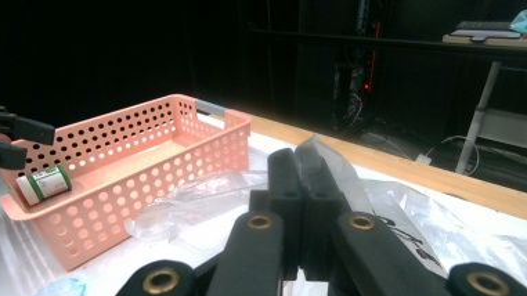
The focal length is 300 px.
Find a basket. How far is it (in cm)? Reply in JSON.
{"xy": [140, 148], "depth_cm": 53.3}
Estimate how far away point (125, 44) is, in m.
1.153
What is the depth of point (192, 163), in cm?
38.0
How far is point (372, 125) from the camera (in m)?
2.098
